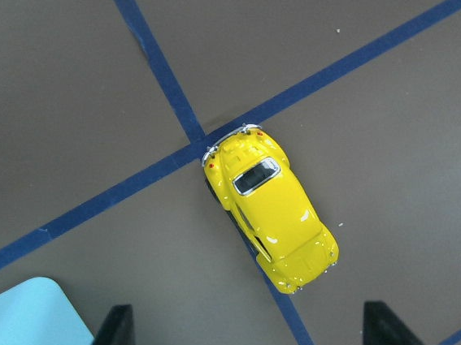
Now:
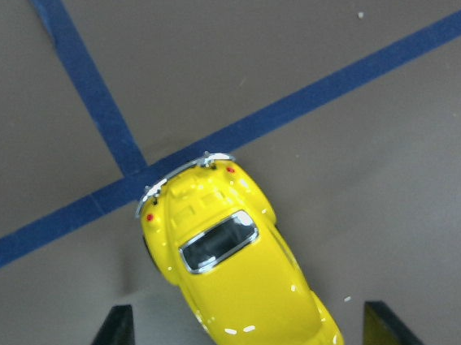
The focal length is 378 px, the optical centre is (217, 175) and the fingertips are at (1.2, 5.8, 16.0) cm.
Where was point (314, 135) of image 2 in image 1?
[311, 111]
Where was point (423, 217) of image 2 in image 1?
[388, 167]
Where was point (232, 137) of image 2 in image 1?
[259, 114]
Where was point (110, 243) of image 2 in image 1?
[183, 187]
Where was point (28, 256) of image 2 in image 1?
[132, 197]
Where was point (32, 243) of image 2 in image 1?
[134, 188]
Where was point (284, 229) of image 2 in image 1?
[295, 173]
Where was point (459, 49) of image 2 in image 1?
[407, 49]
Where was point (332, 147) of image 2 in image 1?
[324, 119]
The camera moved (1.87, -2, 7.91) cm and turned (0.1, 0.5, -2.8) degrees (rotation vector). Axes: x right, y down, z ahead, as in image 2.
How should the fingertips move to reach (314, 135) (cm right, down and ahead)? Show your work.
Same point in image 1: (311, 111)
Lens distortion: small
Without the rotation = (311, 111) rotated by (-0.1, -0.5, 2.8) degrees = (310, 116)
Disparity in y = 116 - 135 = -19 px
Pixels from centre = 116 - 175 = -59 px
Depth = (focal length * move down - pixels from centre * move ahead) / disparity = (378 * (-2) - (-59) * 7.91) / (-19) = (-756 - (-466.69)) / (-19) = -289.31 / (-19) = 15.2 cm
Right of the camera = (x - centre x) * depth / focal length = (314 - 217) * 15.2 / 378 = 3.9 cm
Down from the camera = (y - centre y) * depth / focal length = (135 - 175) * 15.2 / 378 = -1.6 cm
From the fingertips = (right, down, depth) - fingertips = (3.9, -1.6, 15.2) - (1.2, 5.8, 16.0) = (2.7, -7.4, -0.8) cm
Is that point where the fingertips would close? no
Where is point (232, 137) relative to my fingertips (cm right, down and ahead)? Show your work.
Same point in image 1: (259, 114)
Lens distortion: small
Without the rotation = (259, 114) rotated by (-0.1, -0.5, 2.8) degrees = (259, 117)
Disparity in x = 259 - 232 = 27 px
Pixels from centre = 259 - 217 = 42 px
Depth = (focal length * move right - pixels from centre * move ahead) / disparity = (378 * 1.87 - 42 * 7.91) / 27 = (706.86 - 332.22) / 27 = 374.64 / 27 = 13.9 cm
Right of the camera = (x - centre x) * depth / focal length = (232 - 217) * 13.9 / 378 = 0.6 cm
Down from the camera = (y - centre y) * depth / focal length = (137 - 175) * 13.9 / 378 = -1.4 cm
From the fingertips = (right, down, depth) - fingertips = (0.6, -1.4, 13.9) - (1.2, 5.8, 16.0) = (-0.6, -7.2, -2.1) cm
Is that point where the fingertips would close? no
